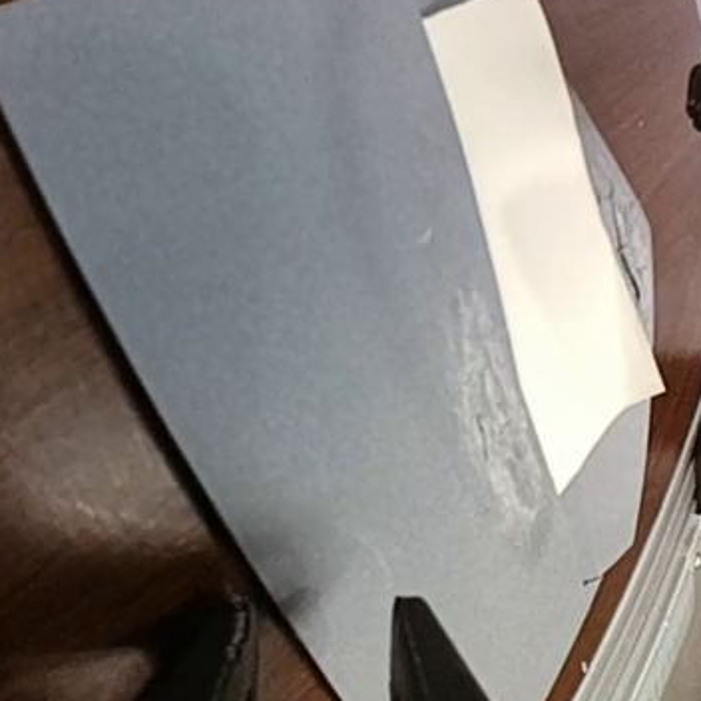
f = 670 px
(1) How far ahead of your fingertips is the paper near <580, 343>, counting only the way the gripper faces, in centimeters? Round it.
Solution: Approx. 10 centimeters.
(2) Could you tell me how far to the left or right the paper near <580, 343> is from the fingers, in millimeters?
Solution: 74 millimeters to the right, approximately.
